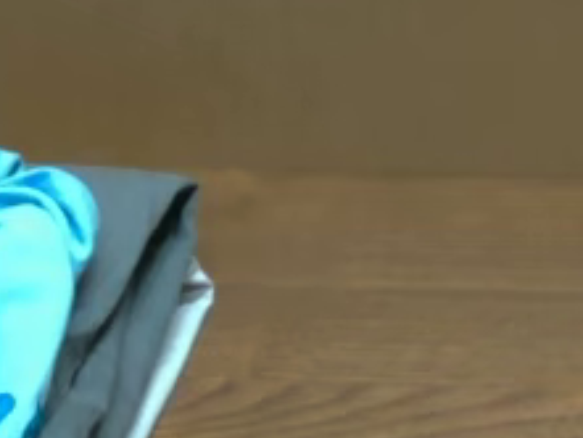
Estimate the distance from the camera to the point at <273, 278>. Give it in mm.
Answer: roughly 484 mm
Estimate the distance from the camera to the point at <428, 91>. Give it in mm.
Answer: roughly 584 mm
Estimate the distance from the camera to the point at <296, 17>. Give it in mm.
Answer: roughly 565 mm
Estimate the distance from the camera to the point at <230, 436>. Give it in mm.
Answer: roughly 363 mm
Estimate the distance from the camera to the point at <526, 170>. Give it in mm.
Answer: roughly 608 mm
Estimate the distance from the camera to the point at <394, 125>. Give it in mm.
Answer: roughly 597 mm
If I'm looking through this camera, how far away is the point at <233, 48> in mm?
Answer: roughly 577 mm
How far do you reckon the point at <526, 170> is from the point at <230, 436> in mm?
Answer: roughly 338 mm
